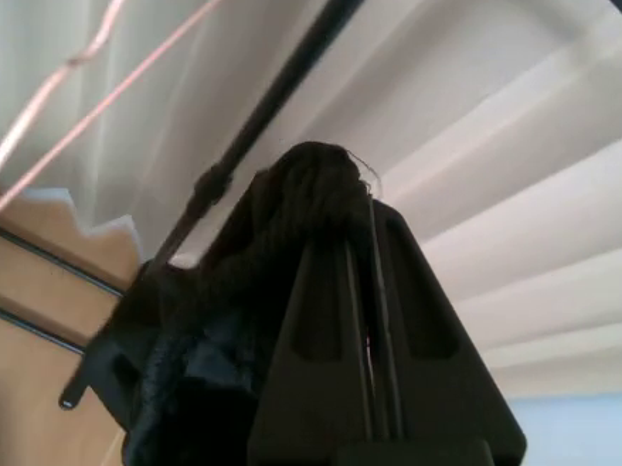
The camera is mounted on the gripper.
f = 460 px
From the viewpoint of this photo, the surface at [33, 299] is 110.4 cm away.
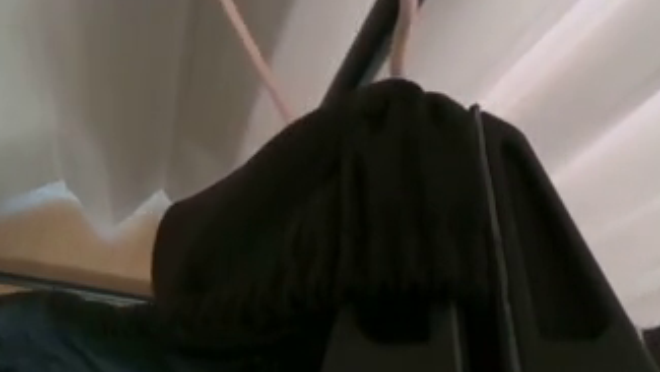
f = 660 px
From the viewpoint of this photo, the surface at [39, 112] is 95.0 cm away.
